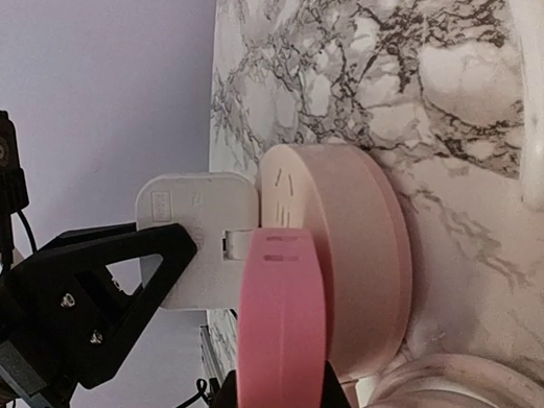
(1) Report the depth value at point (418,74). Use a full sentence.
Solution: Along the camera's viewing axis, point (418,74) is 10.6 centimetres out.
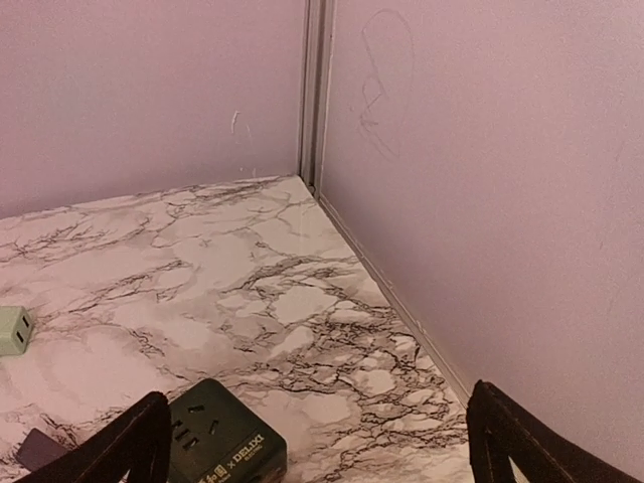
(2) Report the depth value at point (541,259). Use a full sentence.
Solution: Along the camera's viewing axis, point (541,259) is 18.4 centimetres out.
